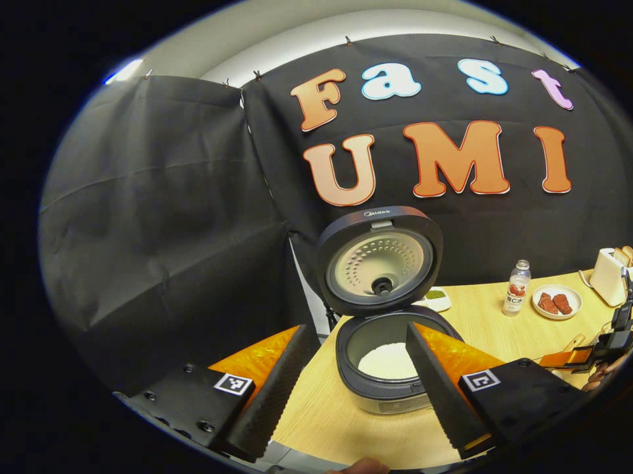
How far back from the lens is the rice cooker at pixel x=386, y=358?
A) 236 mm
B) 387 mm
B
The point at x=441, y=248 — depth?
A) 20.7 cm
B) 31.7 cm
B
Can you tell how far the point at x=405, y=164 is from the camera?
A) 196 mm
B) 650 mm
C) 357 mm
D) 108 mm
B
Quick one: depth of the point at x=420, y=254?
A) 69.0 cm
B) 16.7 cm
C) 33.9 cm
C
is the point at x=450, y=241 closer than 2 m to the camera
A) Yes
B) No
A
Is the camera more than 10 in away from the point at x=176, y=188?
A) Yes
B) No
A
